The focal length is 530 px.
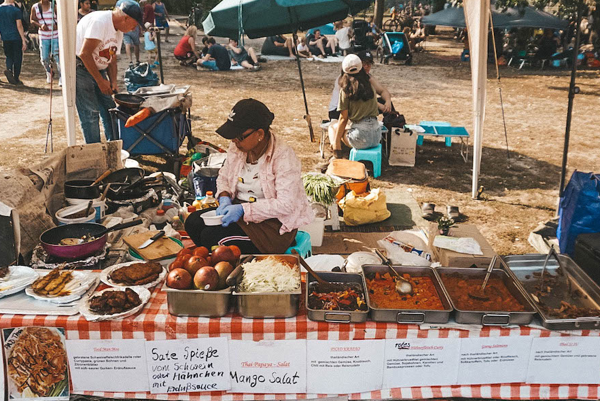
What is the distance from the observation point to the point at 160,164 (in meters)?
8.73

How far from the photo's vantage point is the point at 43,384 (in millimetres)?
3526

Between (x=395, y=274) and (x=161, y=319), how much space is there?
64.4 inches

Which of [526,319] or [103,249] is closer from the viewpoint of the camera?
[526,319]

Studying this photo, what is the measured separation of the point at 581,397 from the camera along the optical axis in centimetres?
354

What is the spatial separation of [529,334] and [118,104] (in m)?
6.32

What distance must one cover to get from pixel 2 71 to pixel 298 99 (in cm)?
880

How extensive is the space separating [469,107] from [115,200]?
33.3ft

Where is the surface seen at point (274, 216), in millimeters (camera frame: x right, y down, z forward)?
(-201, 128, 4175)

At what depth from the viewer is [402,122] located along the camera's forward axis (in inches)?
348

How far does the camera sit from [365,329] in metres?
3.35

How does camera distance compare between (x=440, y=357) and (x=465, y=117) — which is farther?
(x=465, y=117)

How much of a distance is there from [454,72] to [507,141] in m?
9.32

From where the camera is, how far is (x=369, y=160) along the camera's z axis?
814 centimetres

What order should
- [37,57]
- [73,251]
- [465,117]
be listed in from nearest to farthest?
[73,251] < [465,117] < [37,57]

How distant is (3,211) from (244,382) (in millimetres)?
2430

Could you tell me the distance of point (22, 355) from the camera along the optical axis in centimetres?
348

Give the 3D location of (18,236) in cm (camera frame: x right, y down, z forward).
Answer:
(-228, 30, 440)

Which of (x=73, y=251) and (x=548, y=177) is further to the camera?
(x=548, y=177)

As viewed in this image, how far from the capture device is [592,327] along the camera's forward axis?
3.27 meters

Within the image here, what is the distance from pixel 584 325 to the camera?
10.7ft

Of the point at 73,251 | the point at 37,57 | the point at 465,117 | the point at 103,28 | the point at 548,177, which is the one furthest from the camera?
the point at 37,57

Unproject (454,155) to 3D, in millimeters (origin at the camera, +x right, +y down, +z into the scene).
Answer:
(2810, -816, 9453)
